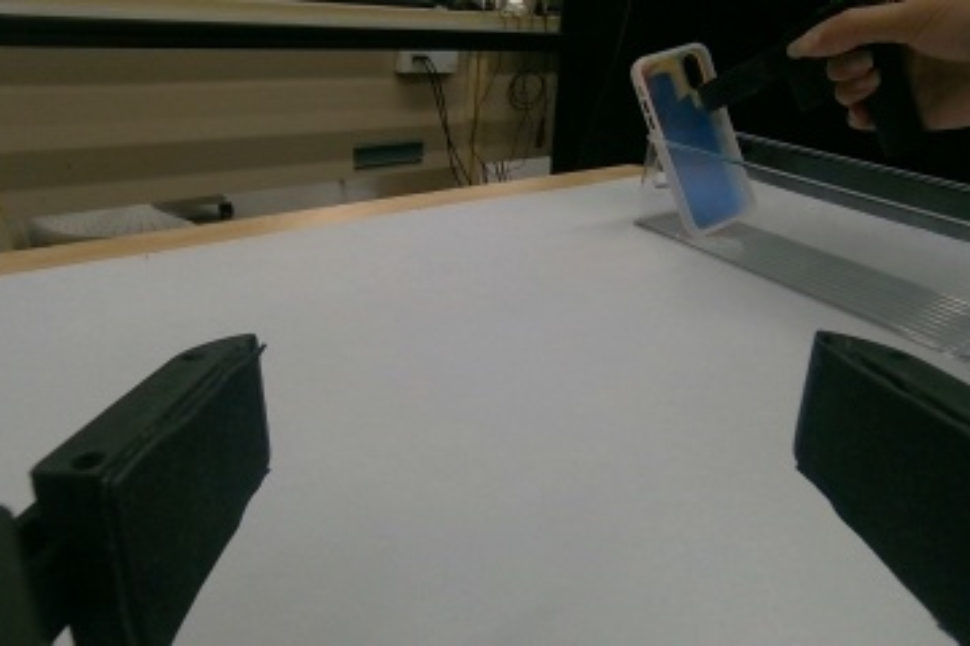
How far is the phone case from me, looking through this camera in centimeters? -> Approximately 46.5 cm.
Quick question, how long is the phone case in centimeters? -> About 14.8 cm.
